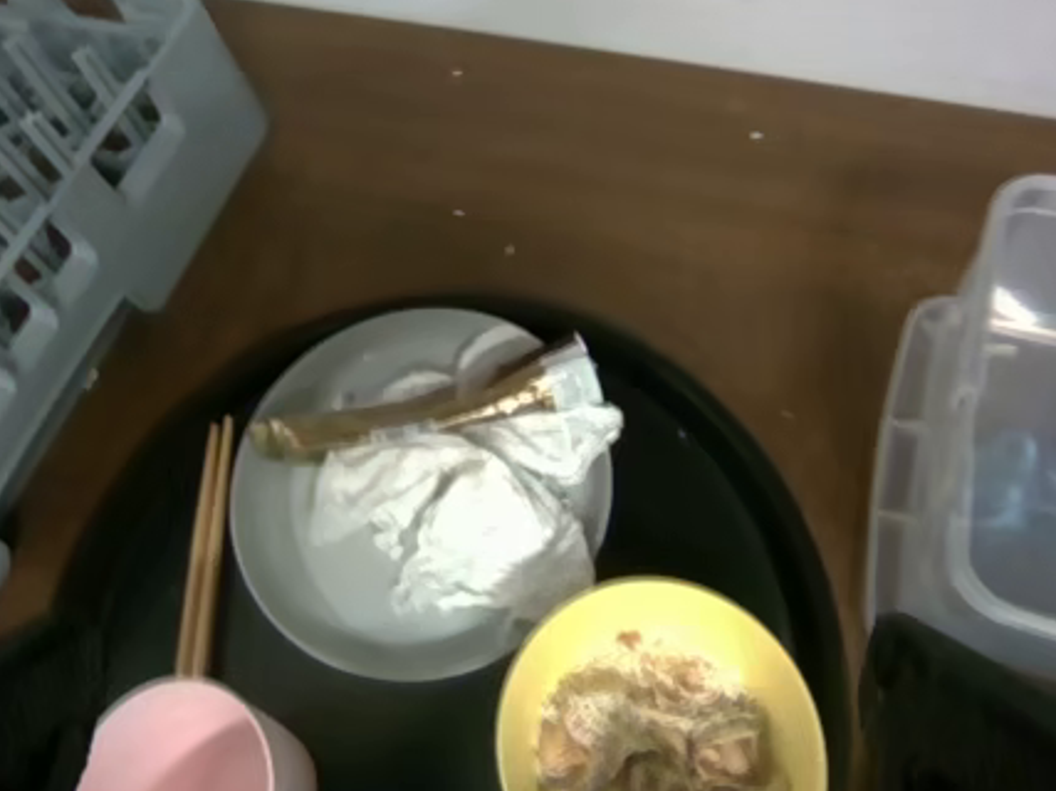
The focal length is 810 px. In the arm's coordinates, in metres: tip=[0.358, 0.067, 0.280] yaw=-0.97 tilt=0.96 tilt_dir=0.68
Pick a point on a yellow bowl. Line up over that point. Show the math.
Yellow bowl: pixel (661, 606)
Going straight down, the gripper lands at: (553, 769)
Gap right in the image ≈ 0.048 m
Gap up in the image ≈ 0.058 m
Image right, in the arm's axes = (cos(yaw), sin(yaw)) = (cos(-0.97), sin(-0.97)) = (0.565, -0.825)
Image up, in the arm's axes = (-sin(yaw), cos(yaw)) = (0.825, 0.565)
Move = gap right * image right + gap up * image up = 0.048 * (0.565, -0.825) + 0.058 * (0.825, 0.565) = (0.075, -0.007) m
Target = tip + move = (0.358, 0.067) + (0.075, -0.007) = (0.433, 0.060) m
Length of the move = sqrt(0.075^2 + (-0.007)^2) = 0.075 m
Lined up before the move (within 0.02 m)? 0.075 >= 0.02, so no
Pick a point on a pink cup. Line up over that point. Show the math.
Pink cup: pixel (189, 750)
Going straight down, the gripper lands at: (553, 769)
Gap right in the image ≈ -0.140 m
Gap up in the image ≈ 0.004 m
Image right, in the arm's axes = (cos(yaw), sin(yaw)) = (cos(-0.97), sin(-0.97)) = (0.565, -0.825)
Image up, in the arm's axes = (-sin(yaw), cos(yaw)) = (0.825, 0.565)
Move = gap right * image right + gap up * image up = -0.140 * (0.565, -0.825) + 0.004 * (0.825, 0.565) = (-0.076, 0.118) m
Target = tip + move = (0.358, 0.067) + (-0.076, 0.118) = (0.282, 0.185) m
Length of the move = sqrt((-0.076)^2 + 0.118^2) = 0.140 m
Lined up before the move (within 0.02 m)? 0.140 >= 0.02, so no
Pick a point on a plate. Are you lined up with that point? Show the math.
Plate: pixel (320, 584)
Going straight down, the gripper lands at: (553, 769)
Gap right in the image ≈ -0.109 m
Gap up in the image ≈ 0.080 m
Image right, in the arm's axes = (cos(yaw), sin(yaw)) = (cos(-0.97), sin(-0.97)) = (0.565, -0.825)
Image up, in the arm's axes = (-sin(yaw), cos(yaw)) = (0.825, 0.565)
Move = gap right * image right + gap up * image up = -0.109 * (0.565, -0.825) + 0.080 * (0.825, 0.565) = (0.004, 0.135) m
Target = tip + move = (0.358, 0.067) + (0.004, 0.135) = (0.362, 0.202) m
Length of the move = sqrt(0.004^2 + 0.135^2) = 0.135 m
Lined up (within 0.02 m)? 0.135 >= 0.02, so no
